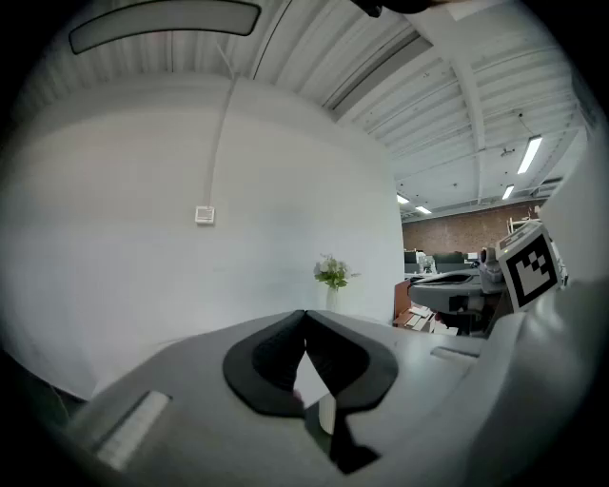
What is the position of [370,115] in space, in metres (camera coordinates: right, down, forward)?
(0.768, -1.465, 1.242)

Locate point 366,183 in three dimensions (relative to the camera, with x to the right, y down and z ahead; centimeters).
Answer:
(62.4, -58.9, 129.9)

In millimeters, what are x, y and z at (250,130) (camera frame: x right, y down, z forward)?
(-344, -722, 756)

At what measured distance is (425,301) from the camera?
140mm

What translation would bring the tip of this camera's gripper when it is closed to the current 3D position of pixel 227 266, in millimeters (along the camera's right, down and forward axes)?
(-384, 69, 544)

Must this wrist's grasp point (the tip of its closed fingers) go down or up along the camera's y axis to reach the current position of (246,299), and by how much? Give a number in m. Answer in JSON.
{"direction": "down", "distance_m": 0.242}

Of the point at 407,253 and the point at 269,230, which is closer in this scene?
the point at 269,230

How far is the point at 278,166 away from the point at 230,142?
32.8 cm

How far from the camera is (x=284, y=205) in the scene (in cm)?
83.5

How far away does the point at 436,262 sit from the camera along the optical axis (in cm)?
266.6

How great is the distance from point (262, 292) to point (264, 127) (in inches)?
41.42

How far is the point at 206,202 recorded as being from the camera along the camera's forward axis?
624 millimetres

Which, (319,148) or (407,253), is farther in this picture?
(407,253)

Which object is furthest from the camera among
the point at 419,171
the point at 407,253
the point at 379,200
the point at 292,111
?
the point at 407,253

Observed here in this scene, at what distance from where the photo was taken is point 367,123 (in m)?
1.377

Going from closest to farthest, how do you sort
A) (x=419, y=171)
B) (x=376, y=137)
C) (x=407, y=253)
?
(x=376, y=137)
(x=419, y=171)
(x=407, y=253)

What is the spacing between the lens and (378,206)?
1360 millimetres

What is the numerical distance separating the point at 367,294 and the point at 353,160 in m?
1.258

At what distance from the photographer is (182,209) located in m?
0.561

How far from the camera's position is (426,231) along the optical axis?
521.4 centimetres

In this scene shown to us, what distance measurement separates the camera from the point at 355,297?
1.068 metres

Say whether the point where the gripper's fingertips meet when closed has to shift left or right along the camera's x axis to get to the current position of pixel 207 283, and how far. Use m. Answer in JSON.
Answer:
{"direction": "left", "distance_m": 0.468}

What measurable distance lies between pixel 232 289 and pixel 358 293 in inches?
36.47

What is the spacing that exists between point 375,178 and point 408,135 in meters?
1.058

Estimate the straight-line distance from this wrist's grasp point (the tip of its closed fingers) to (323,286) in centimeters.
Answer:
85.7

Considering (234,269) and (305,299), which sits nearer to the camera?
(234,269)

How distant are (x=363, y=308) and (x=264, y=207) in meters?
1.102
